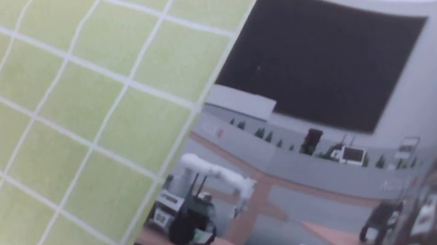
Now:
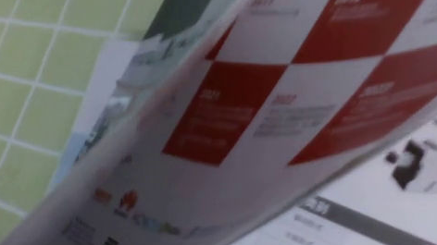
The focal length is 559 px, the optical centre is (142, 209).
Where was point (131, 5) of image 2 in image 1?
out of view
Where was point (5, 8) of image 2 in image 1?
out of view
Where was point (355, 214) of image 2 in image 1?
out of view
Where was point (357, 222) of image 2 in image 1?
out of view
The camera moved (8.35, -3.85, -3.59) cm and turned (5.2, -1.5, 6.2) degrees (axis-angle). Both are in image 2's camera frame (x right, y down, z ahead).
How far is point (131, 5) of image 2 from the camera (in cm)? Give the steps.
Same point in image 1: out of view, so can't triangulate
Estimated depth: about 32.0 cm
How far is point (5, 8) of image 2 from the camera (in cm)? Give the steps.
Same point in image 1: out of view, so can't triangulate
Estimated depth: about 36.7 cm
